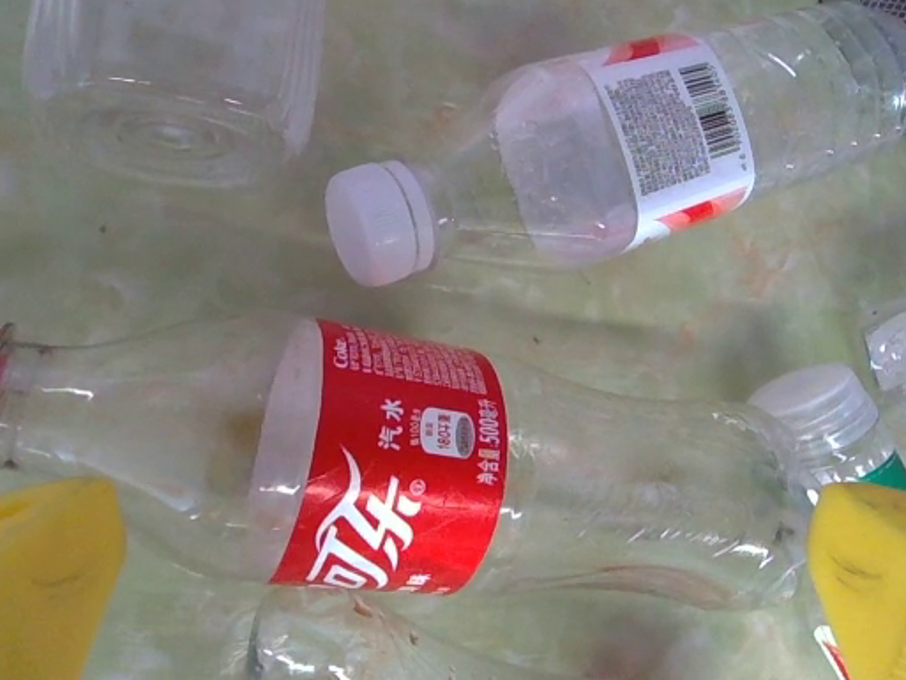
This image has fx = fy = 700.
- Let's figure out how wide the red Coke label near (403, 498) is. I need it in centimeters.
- 4.4 cm.
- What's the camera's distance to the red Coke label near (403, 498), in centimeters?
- 14.8 cm.
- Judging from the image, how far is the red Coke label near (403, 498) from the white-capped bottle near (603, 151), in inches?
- 4.0 in.
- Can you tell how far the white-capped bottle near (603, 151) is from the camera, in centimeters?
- 18.6 cm.
